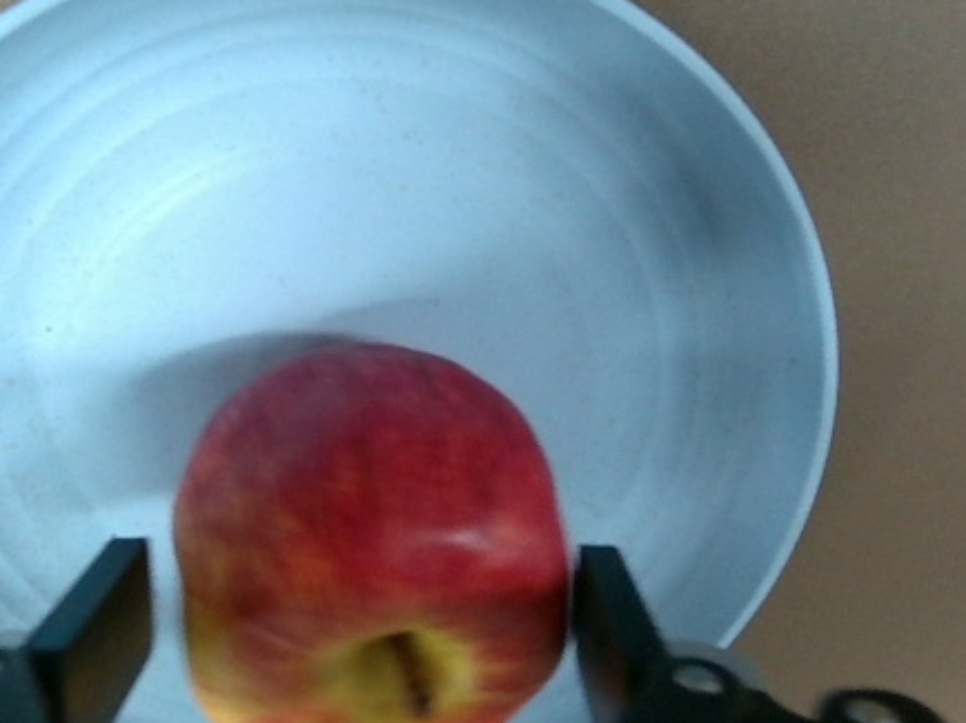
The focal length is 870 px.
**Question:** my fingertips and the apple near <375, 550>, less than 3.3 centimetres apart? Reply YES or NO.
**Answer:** NO.

